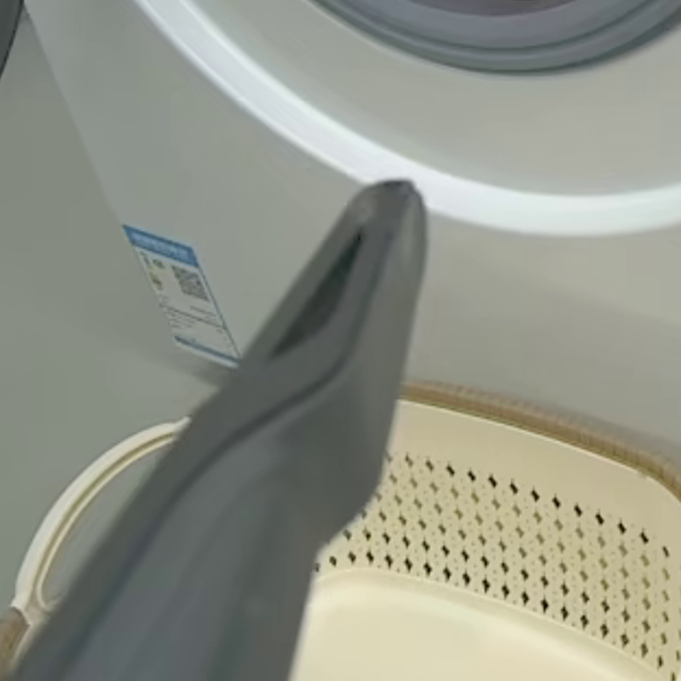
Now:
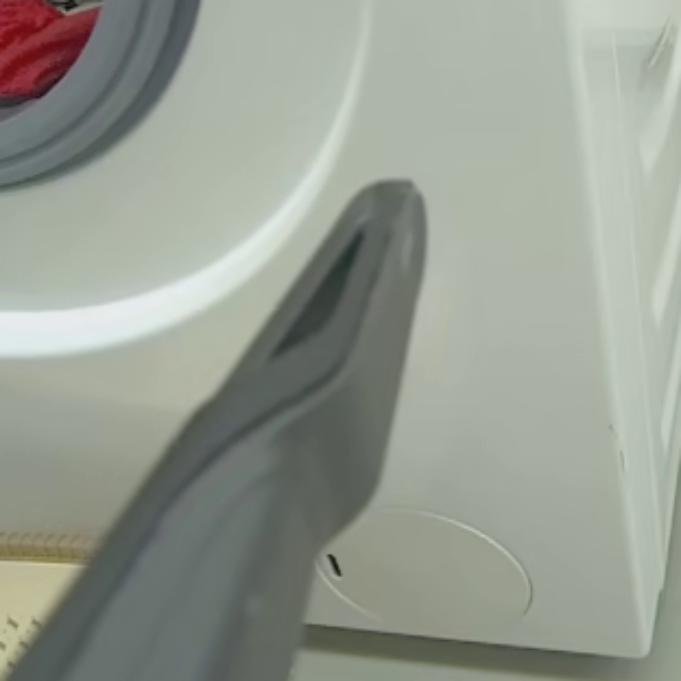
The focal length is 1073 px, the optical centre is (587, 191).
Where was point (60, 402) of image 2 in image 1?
[528, 279]
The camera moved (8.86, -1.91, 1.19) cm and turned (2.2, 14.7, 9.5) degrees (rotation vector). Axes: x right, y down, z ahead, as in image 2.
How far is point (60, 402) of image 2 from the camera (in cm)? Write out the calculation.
Match in image 1: (528, 279)
Lens distortion: small
Without the rotation = (528, 279) rotated by (-2.2, -14.7, -9.5) degrees = (262, 358)
Disparity in x = 262 - 60 = 202 px
Pixels from centre = 262 - 587 = -325 px
Depth = (focal length * move right - pixels from centre * move ahead) / disparity = (1073 * 8.86 - (-325) * 1.19) / 202 = (9506.78 - (-386.75)) / 202 = 9893.53 / 202 = 49.0 cm
